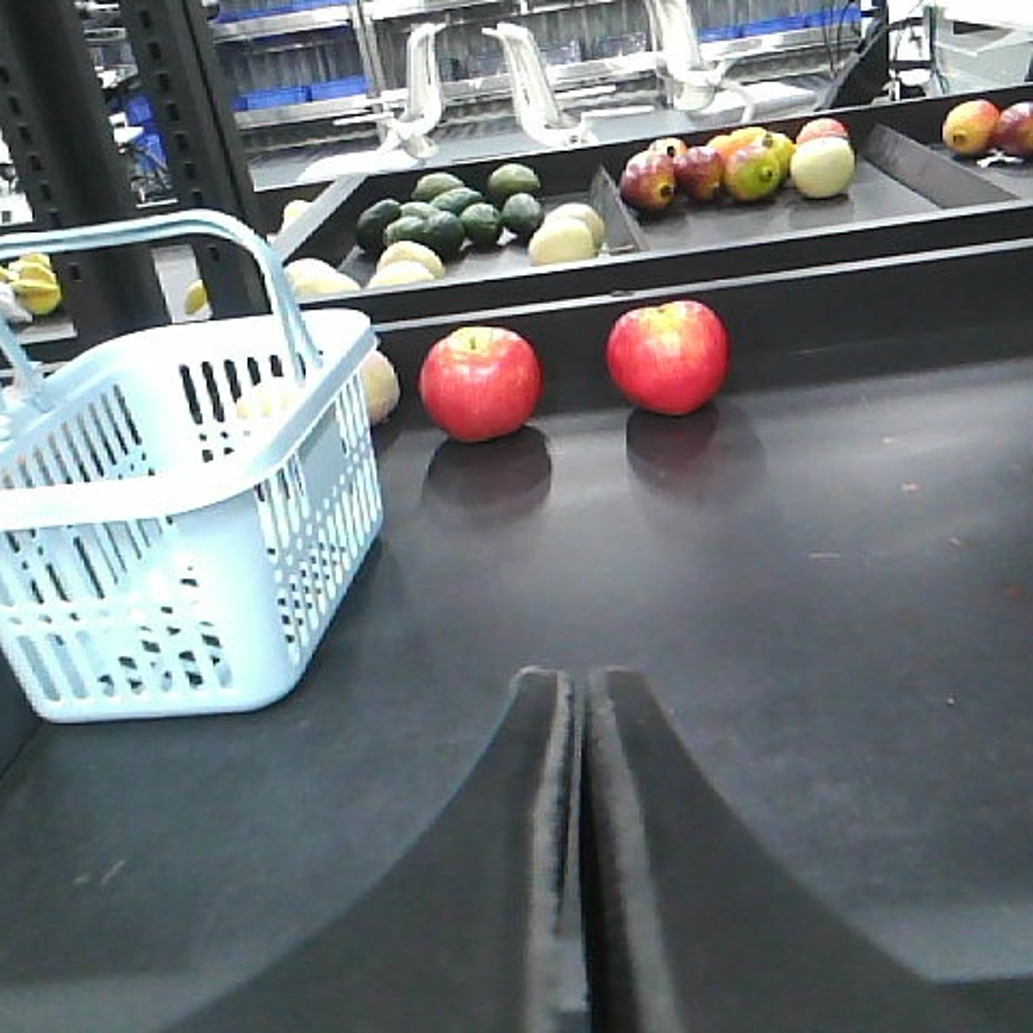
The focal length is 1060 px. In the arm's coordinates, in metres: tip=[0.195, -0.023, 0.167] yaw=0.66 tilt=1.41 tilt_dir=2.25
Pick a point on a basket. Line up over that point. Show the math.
Basket: pixel (151, 517)
Spot straight below the gripper: below the picture
Error right in the picture ≈ -0.215 m
Error up in the picture ≈ 0.340 m
Picture right, in the arm's axes = (cos(yaw), sin(yaw)) = (cos(0.66), sin(0.66)) = (0.790, 0.613)
Picture up, in the arm's axes = (-sin(yaw), cos(yaw)) = (-0.613, 0.790)
Move = error right × picture right + error up × picture up = -0.215 × (0.790, 0.613) + 0.340 × (-0.613, 0.790) = (-0.378, 0.137) m
Target = tip + move = (0.195, -0.023) + (-0.378, 0.137) = (-0.183, 0.114) m
Length of the move = √((-0.378)² + 0.137²) = 0.402 m
Lined up before moving (within 0.02 m)? 0.402 ≥ 0.02, so no
